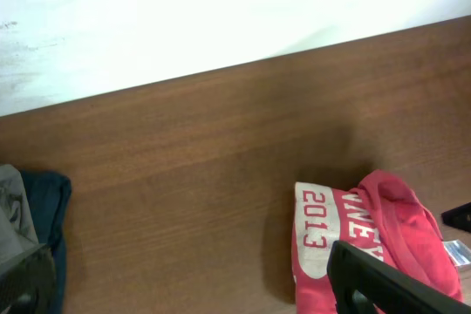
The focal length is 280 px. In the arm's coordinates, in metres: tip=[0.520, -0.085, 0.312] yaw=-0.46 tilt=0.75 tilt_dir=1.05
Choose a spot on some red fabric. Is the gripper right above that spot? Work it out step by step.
Red fabric: pixel (373, 216)
Going straight down, the gripper lands at: (178, 247)
Offset right in the picture ≈ 0.247 m
Offset up in the picture ≈ 0.039 m
Picture right, in the arm's axes = (cos(yaw), sin(yaw)) = (cos(-0.46), sin(-0.46)) = (0.896, -0.444)
Picture up, in the arm's axes = (-sin(yaw), cos(yaw)) = (0.444, 0.896)
Move = offset right × picture right + offset up × picture up = 0.247 × (0.896, -0.444) + 0.039 × (0.444, 0.896) = (0.239, -0.075) m
Target = tip + move = (0.520, -0.085) + (0.239, -0.075) = (0.759, -0.160) m
Distance to move = √(0.239² + (-0.075)²) = 0.250 m
Lined up (within 0.02 m)? 0.250 ≥ 0.02, so no
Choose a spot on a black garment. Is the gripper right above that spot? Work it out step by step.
Black garment: pixel (46, 184)
Going straight down, the gripper lands at: (178, 247)
Offset right in the picture ≈ -0.178 m
Offset up in the picture ≈ 0.077 m
Picture right, in the arm's axes = (cos(yaw), sin(yaw)) = (cos(-0.46), sin(-0.46)) = (0.896, -0.444)
Picture up, in the arm's axes = (-sin(yaw), cos(yaw)) = (0.444, 0.896)
Move = offset right × picture right + offset up × picture up = -0.178 × (0.896, -0.444) + 0.077 × (0.444, 0.896) = (-0.125, 0.148) m
Target = tip + move = (0.520, -0.085) + (-0.125, 0.148) = (0.395, 0.063) m
Distance to move = √((-0.125)² + 0.148²) = 0.194 m
Lined up (within 0.02 m)? 0.194 ≥ 0.02, so no
